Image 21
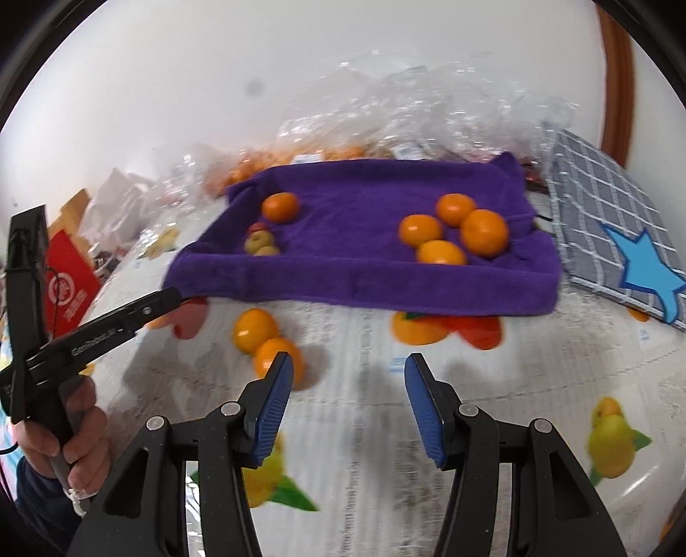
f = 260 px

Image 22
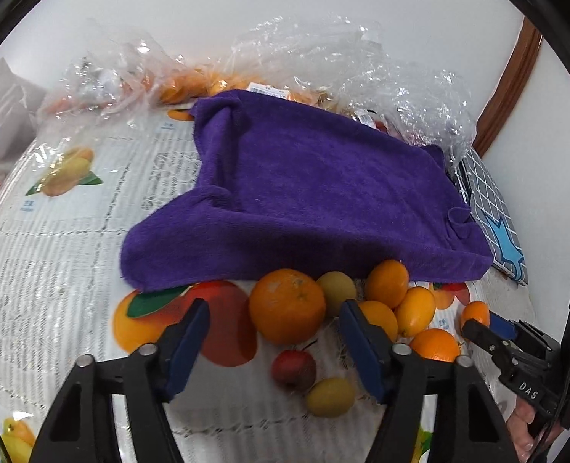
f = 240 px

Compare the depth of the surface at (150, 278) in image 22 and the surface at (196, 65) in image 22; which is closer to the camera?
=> the surface at (150, 278) in image 22
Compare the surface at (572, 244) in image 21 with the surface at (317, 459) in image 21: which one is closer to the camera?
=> the surface at (317, 459) in image 21
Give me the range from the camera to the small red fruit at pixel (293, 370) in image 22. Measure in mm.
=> around 99 millimeters
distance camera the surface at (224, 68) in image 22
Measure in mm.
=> around 270 millimeters
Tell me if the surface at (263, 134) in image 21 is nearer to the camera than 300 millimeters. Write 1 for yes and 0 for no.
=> 0
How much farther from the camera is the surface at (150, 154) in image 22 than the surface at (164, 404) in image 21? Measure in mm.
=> 27 millimeters
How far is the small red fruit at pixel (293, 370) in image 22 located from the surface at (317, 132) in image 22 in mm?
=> around 269 millimeters
